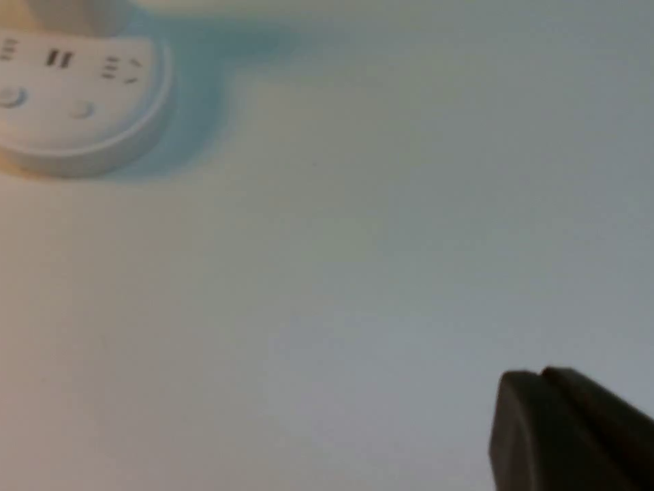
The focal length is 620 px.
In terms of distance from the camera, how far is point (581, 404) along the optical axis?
96mm

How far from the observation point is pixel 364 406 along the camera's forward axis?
35.1cm

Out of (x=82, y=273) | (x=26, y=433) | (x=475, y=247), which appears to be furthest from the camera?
(x=475, y=247)

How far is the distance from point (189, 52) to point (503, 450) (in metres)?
0.397

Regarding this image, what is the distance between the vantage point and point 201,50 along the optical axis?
43.7 centimetres

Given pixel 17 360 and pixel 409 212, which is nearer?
pixel 17 360

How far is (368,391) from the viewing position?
35.5 centimetres

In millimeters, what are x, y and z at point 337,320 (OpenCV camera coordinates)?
(6, 45, 369)

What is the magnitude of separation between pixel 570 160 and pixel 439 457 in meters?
0.222

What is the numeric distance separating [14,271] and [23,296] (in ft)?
0.056

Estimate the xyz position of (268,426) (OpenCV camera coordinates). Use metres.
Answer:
(-0.033, 0.101, 0.341)

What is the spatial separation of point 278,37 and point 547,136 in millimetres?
203

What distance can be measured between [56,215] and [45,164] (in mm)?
31

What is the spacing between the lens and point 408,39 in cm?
46.0

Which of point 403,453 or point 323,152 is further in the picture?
point 323,152

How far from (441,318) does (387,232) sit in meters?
0.064

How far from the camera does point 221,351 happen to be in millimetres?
355

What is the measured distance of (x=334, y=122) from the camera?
425 mm

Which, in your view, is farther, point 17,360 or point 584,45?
point 584,45

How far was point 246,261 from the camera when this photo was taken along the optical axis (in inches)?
14.89

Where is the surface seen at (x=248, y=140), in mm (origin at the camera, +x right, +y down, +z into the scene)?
(-52, -70, 412)

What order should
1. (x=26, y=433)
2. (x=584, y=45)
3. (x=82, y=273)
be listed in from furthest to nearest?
1. (x=584, y=45)
2. (x=82, y=273)
3. (x=26, y=433)

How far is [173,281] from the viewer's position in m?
0.368
